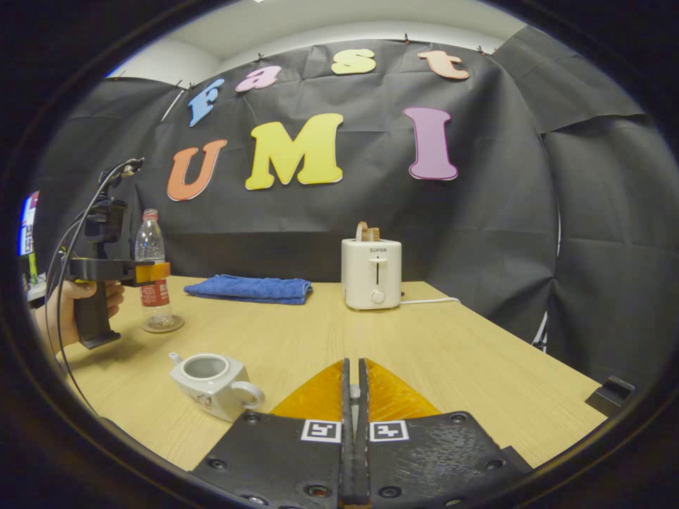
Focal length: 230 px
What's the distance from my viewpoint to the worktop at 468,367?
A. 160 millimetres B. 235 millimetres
B

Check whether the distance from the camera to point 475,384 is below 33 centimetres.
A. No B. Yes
B

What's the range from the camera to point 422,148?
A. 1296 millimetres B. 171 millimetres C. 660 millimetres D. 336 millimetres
C

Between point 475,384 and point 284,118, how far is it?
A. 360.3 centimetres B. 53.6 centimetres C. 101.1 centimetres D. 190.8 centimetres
C

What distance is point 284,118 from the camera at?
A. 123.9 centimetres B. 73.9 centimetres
B

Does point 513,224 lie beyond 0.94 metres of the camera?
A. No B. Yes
A

